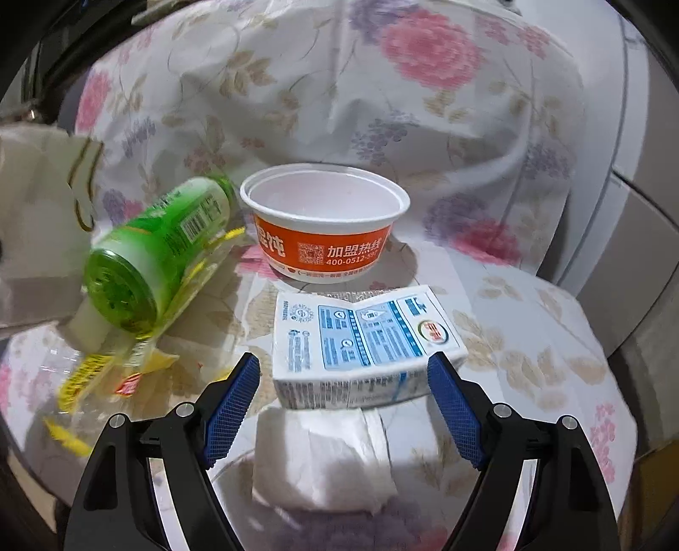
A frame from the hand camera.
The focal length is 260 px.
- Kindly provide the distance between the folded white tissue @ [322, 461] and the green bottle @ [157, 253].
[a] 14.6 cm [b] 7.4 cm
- [a]
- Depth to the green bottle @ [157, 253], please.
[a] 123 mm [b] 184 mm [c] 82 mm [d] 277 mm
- [a]
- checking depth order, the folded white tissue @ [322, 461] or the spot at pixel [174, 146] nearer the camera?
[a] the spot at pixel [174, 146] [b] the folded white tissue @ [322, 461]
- [b]
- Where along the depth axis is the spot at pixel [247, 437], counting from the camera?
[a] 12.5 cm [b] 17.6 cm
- [a]
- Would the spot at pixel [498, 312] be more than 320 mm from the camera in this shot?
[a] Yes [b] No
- [b]
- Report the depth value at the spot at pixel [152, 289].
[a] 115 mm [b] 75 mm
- [a]
